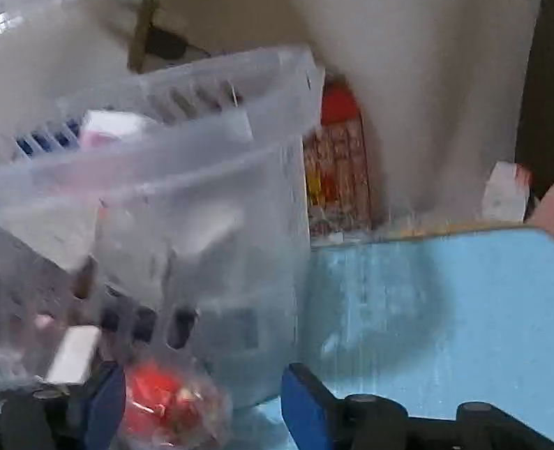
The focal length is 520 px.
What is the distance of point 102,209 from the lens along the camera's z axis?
16.2 cm

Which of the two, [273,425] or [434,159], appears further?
[434,159]

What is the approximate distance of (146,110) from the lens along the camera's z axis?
12.69 inches

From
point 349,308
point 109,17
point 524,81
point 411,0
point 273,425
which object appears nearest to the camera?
point 273,425

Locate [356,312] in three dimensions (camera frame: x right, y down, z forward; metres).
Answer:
(0.042, 0.045, 0.266)

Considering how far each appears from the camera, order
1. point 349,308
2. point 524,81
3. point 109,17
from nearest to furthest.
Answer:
1. point 349,308
2. point 109,17
3. point 524,81

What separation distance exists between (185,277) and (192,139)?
54 millimetres

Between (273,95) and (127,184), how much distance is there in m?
0.052

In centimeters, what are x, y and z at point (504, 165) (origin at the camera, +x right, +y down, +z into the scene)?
(49.8, -13.1, 105.0)

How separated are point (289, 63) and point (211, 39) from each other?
0.679 meters

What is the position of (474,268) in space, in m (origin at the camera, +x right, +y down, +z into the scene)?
(0.113, 0.023, 0.280)

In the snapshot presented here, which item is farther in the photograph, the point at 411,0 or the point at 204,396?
the point at 411,0

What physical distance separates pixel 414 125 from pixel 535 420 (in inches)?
36.89

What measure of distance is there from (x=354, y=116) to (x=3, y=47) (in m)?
0.669

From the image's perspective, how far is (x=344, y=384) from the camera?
0.219 m

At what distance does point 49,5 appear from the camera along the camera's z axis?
815 millimetres

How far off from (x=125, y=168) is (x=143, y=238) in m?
0.030

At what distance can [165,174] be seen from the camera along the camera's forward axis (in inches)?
5.76

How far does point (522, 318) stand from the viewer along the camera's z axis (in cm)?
23.3

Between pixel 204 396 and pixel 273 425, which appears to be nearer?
pixel 204 396

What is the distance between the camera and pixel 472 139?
1.090 metres

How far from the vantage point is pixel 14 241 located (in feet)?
0.572

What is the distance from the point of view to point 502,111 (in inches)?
42.41
